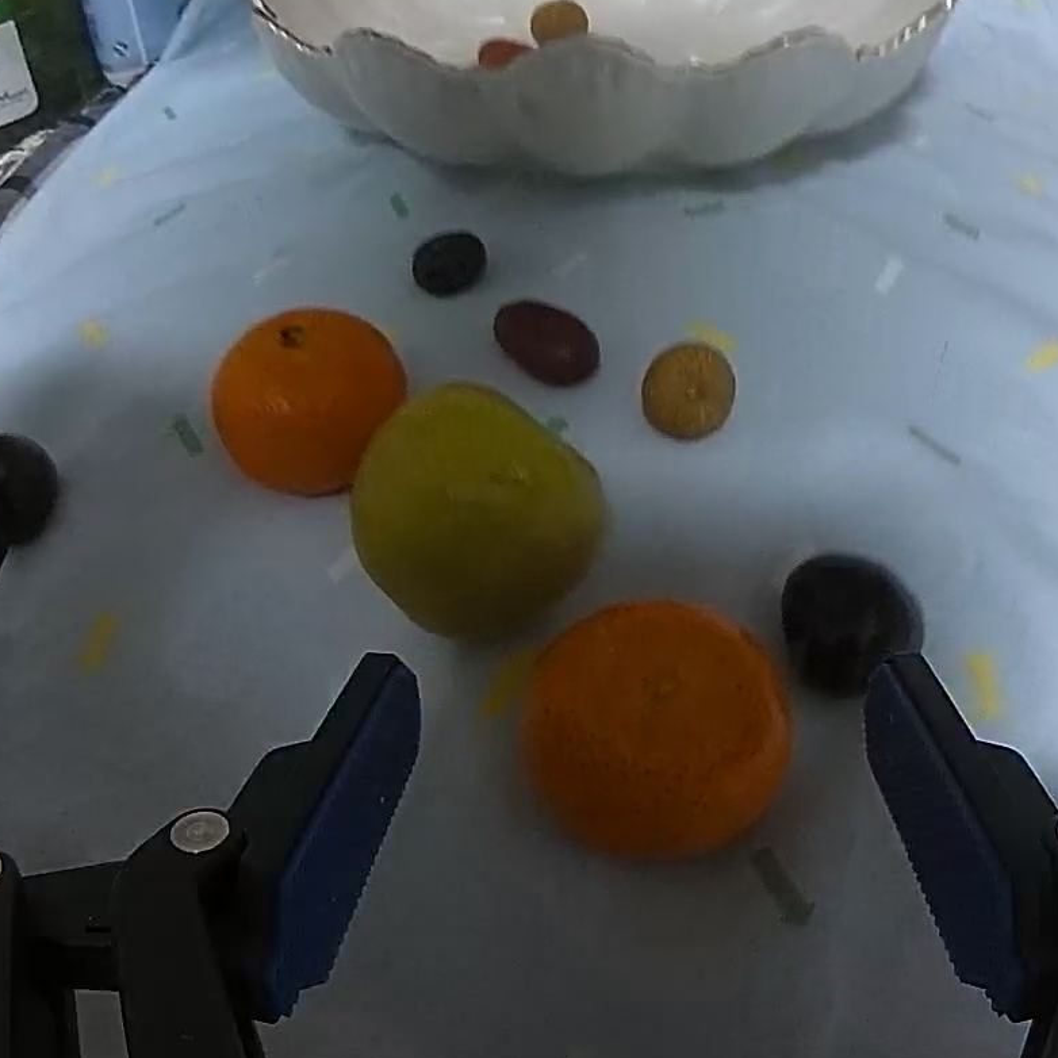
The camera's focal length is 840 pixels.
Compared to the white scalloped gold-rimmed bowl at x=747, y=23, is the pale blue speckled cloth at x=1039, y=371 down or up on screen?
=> down
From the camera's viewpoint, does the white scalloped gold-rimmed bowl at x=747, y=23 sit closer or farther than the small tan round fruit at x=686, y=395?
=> farther
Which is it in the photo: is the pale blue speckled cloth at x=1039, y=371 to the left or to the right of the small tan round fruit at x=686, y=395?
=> right
